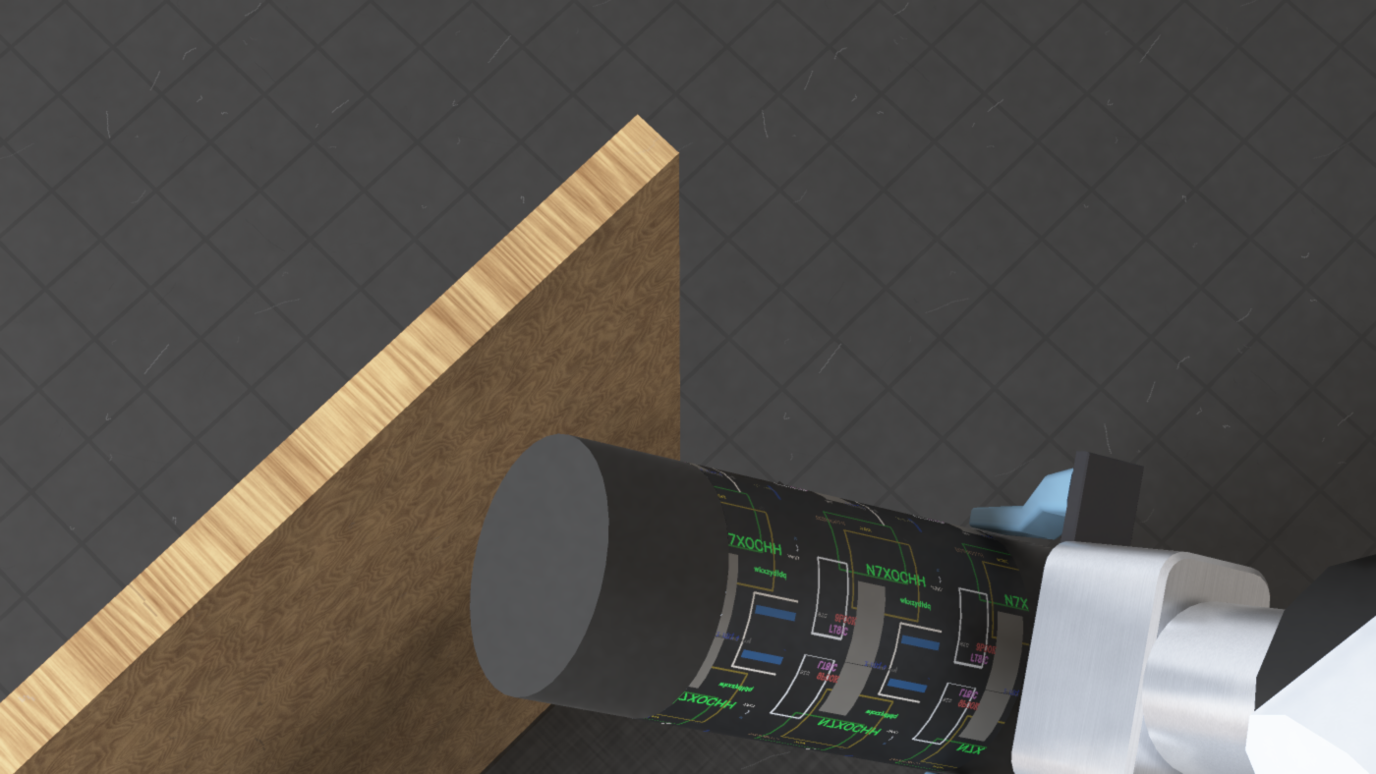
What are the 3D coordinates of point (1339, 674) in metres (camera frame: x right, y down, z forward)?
(0.150, 0.066, 0.663)

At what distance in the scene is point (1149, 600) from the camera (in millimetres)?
791

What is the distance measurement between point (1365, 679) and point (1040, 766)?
0.173 metres

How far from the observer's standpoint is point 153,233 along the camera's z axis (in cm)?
220.6

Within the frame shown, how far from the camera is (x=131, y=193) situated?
221.6 centimetres

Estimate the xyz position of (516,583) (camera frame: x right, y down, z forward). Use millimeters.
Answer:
(-49, 56, 824)

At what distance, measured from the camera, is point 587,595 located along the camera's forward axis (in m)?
0.789

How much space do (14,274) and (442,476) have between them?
4.043 feet

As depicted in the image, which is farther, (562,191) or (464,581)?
(464,581)

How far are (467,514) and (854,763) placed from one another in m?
0.182

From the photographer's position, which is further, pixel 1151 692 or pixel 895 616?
pixel 895 616

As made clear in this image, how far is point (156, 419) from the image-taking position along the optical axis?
2162 millimetres

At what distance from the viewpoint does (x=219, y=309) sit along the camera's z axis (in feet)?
7.179

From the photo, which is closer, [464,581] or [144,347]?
[464,581]

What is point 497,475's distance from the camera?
110.5 cm

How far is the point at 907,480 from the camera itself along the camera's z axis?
7.050 ft

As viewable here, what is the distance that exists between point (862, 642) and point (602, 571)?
3.52 inches

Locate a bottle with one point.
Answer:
[752,609]
